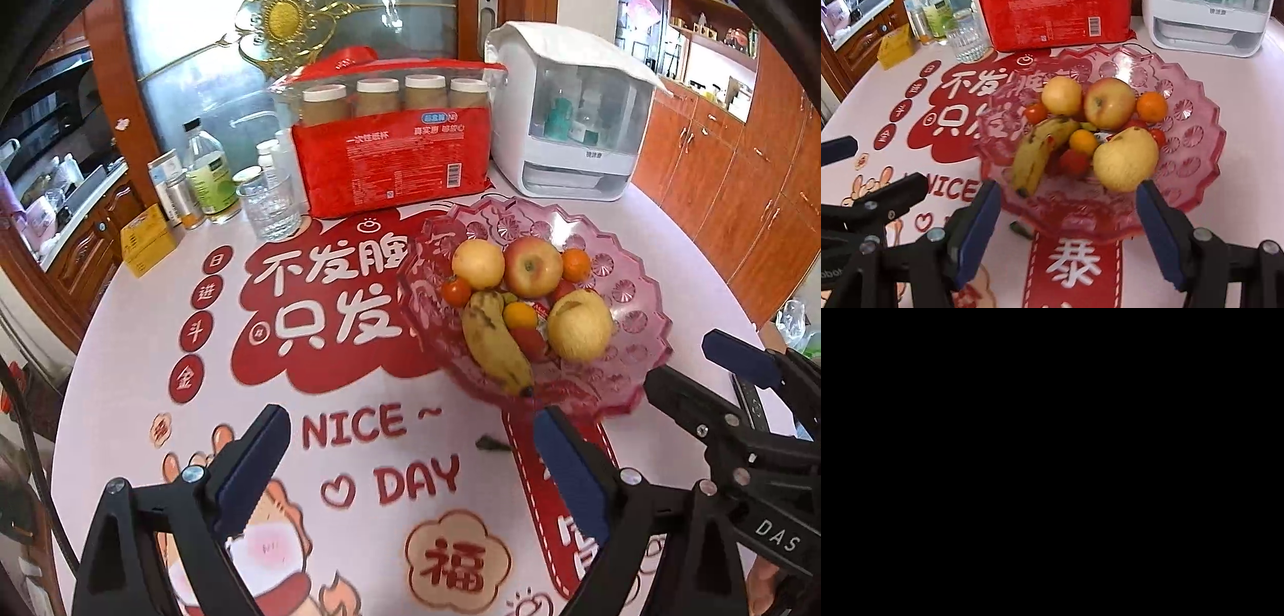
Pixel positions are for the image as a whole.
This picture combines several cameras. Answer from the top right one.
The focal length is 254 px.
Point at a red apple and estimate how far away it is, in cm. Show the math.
Position in the image: (1109, 103)
Endpoints: (1096, 127), (1121, 80)
Size in the image = √((1121 − 1096)² + (127 − 80)²) = 53 px
Real size ≈ 6.4 cm
Distance from the camera = focal length × real size ÷ size in the image = 254 × 6.4 ÷ 53 = 30.7 cm
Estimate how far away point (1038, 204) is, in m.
0.22
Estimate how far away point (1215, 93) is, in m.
0.37
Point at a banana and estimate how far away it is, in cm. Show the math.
Position in the image: (1038, 151)
Endpoints: (1021, 139), (1049, 158)
Size in the image = √((1049 − 1021)² + (158 − 139)²) = 34 px
Real size ≈ 3.6 cm
Distance from the camera = focal length × real size ÷ size in the image = 254 × 3.6 ÷ 34 = 26.9 cm
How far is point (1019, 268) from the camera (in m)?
0.23
